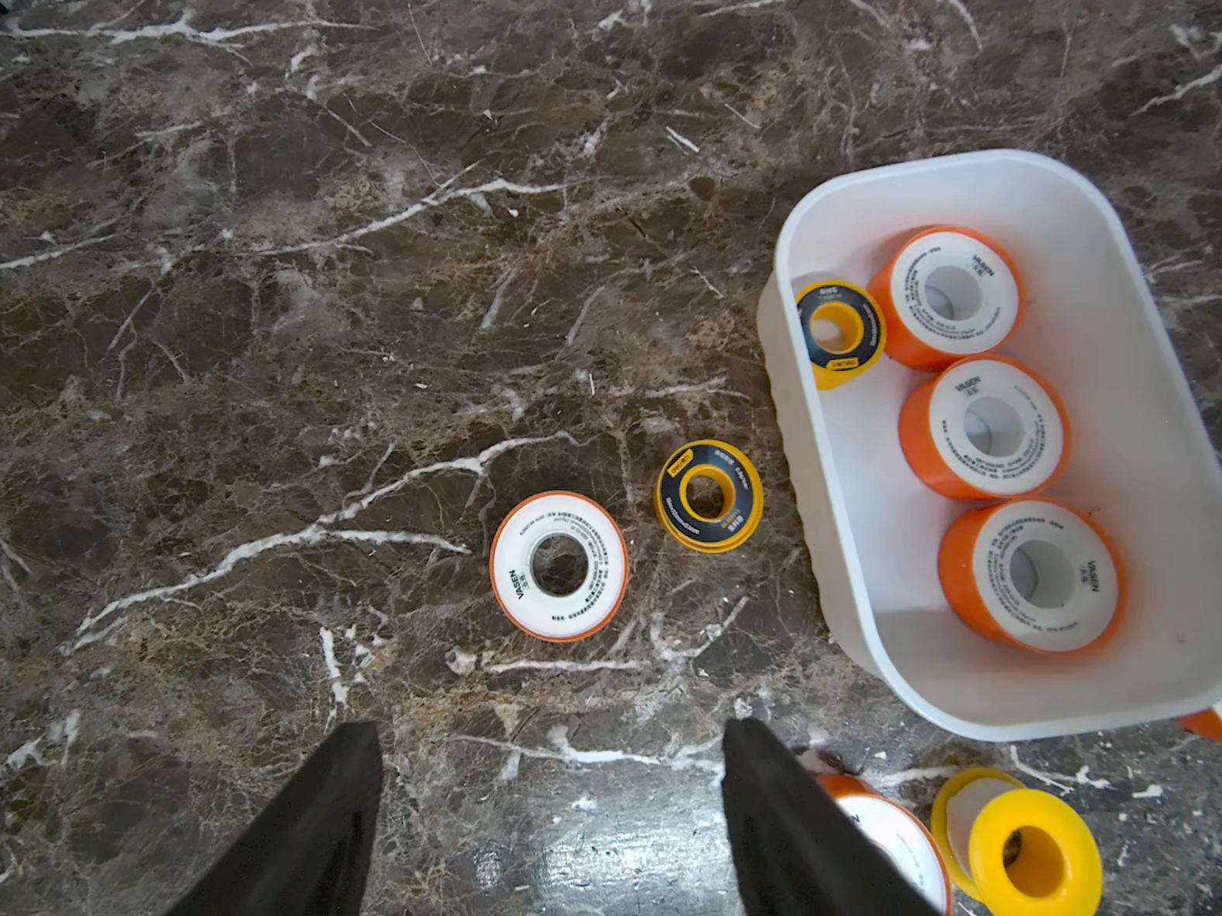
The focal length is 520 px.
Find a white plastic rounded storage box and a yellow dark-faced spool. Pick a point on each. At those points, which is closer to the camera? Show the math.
White plastic rounded storage box: at (1141, 480), depth ≈ 24.8 cm
Yellow dark-faced spool: at (711, 535), depth ≈ 27.5 cm
Comparison: 24.8 < 27.5
Closer to the camera: white plastic rounded storage box
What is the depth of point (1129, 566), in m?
0.254
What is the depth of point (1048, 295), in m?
0.280
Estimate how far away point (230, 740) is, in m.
0.284
